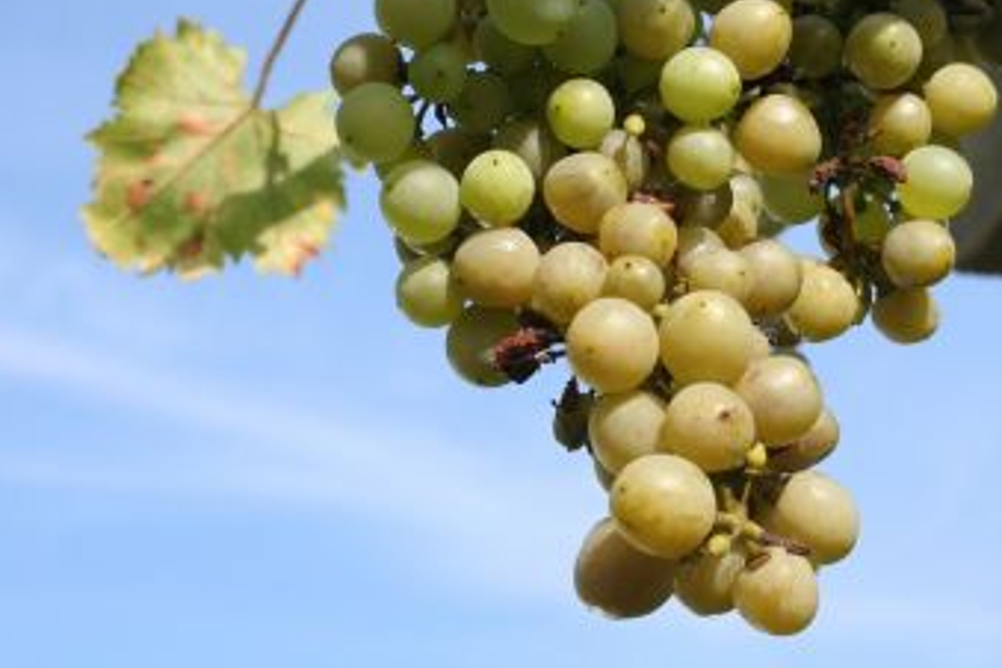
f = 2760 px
distance camera the grape stem at column 300, row 4
I need it in inches.

21.1

Between the grape stem at column 300, row 4 and the grape leaf at column 211, row 167, what's the distance? I need it in inches.

1.5

What's the distance from my viewpoint to the grape leaf at column 211, row 167? I need it in inches.

21.5

Measure the spot at column 752, row 48 to the spot at column 811, row 462, straight line. I need it in inches.

2.4

what is distance of the spot at column 752, row 48 to the camera
I need it in inches.

15.5

